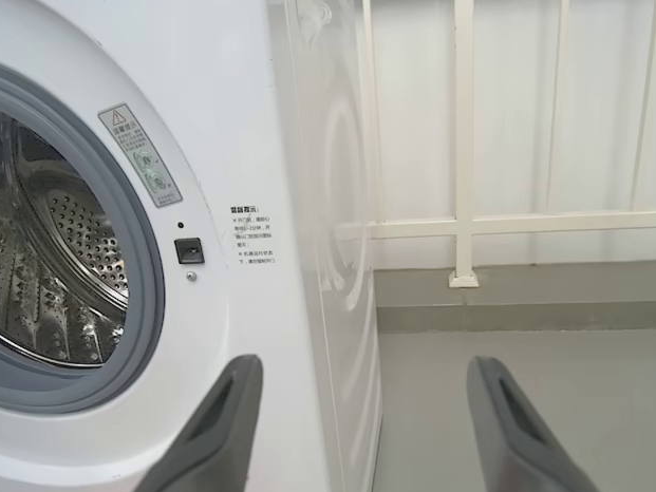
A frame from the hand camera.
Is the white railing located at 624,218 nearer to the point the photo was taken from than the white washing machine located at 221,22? no
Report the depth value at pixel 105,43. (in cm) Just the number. 37.5
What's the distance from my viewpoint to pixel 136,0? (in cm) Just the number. 36.3
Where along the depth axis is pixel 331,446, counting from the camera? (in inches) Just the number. 18.8
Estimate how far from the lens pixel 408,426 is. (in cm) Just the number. 88.3
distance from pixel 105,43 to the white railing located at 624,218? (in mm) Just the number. 1150
